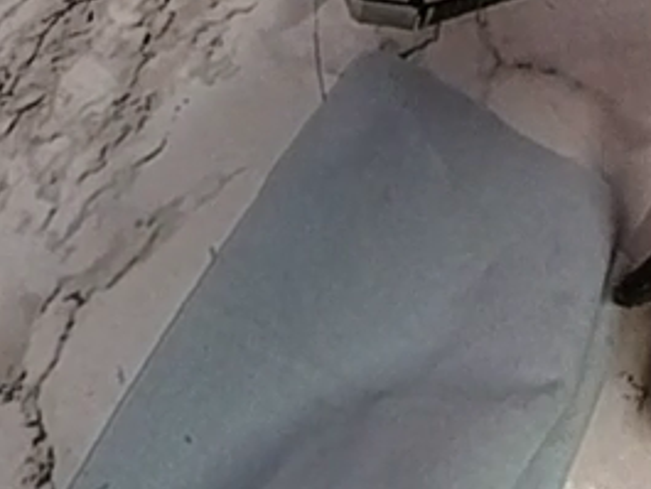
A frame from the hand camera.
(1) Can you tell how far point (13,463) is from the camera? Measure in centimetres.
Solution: 13 cm
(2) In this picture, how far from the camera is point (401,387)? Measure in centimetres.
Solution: 15 cm
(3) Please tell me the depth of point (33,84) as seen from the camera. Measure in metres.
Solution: 0.16 m
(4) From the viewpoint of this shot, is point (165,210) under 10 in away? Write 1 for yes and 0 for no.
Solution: 1
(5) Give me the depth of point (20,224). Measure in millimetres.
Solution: 149 mm
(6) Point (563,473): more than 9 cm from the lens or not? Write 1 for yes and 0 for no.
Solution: 1
